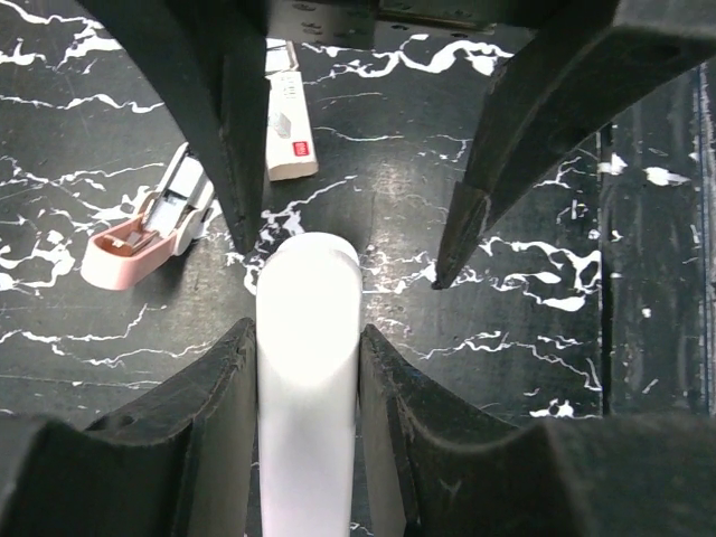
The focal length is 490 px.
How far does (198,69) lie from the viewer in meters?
0.11

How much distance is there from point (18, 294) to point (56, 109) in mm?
105

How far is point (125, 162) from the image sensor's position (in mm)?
260

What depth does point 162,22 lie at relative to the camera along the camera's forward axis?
0.312ft

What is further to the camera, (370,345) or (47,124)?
(47,124)

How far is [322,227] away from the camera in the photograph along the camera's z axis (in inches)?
10.93

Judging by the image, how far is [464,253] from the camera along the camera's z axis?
164mm

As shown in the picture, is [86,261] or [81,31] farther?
[81,31]

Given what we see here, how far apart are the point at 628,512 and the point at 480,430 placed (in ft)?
0.14

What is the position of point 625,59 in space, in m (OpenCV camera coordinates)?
(0.048, -0.038, 0.091)

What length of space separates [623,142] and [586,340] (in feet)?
0.44

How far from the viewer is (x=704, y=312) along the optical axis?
322 millimetres

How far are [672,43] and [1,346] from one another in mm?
291

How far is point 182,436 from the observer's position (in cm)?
6.2

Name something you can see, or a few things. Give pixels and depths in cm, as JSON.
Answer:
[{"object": "pinkish-tan block", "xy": [143, 235], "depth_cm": 23.4}, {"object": "white stapler", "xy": [307, 392], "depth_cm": 12.8}, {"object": "tiny whitish staple packet", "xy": [290, 123], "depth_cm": 26.0}]

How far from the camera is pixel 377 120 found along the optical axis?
0.965 ft

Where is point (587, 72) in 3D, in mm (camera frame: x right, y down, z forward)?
(44, -38, 96)

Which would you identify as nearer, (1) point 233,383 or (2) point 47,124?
(1) point 233,383
